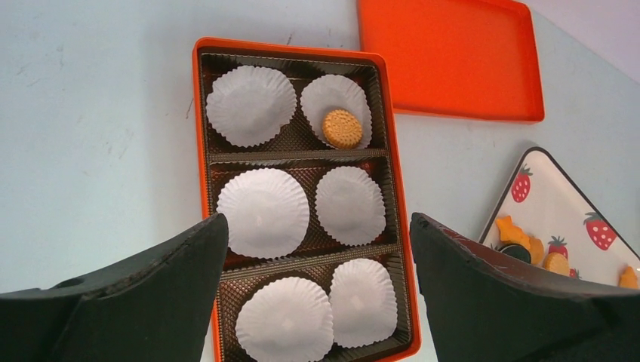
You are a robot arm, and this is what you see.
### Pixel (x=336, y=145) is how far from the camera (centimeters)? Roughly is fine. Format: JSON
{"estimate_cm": 36}

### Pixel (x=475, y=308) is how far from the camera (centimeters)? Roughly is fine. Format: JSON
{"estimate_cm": 9}

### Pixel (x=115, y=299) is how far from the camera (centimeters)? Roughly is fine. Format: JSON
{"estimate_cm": 7}

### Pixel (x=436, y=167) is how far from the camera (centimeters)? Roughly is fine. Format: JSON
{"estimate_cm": 44}

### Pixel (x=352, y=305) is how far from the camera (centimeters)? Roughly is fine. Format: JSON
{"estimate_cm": 37}

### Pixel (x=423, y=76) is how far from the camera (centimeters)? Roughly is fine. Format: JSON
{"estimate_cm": 44}

